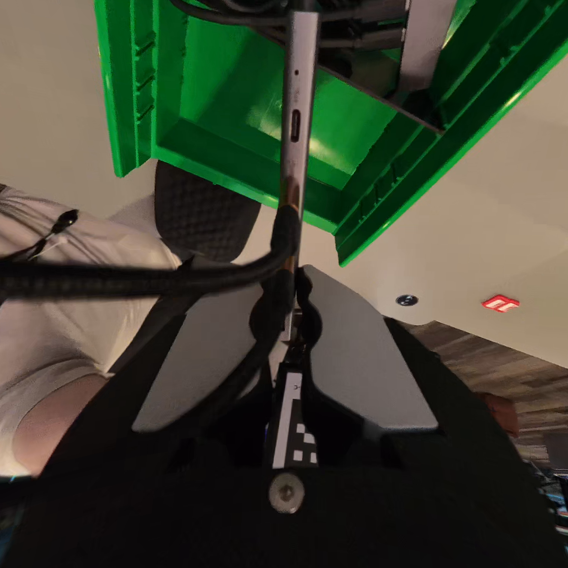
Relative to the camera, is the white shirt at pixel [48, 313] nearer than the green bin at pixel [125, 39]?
No.
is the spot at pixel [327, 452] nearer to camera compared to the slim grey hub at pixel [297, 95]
No.
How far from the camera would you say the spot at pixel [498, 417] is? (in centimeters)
About 256.5 centimeters.
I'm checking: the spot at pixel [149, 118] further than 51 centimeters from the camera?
No.
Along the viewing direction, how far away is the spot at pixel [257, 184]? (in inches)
Around 11.9 inches.
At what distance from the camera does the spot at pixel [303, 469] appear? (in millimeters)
About 54 millimeters.
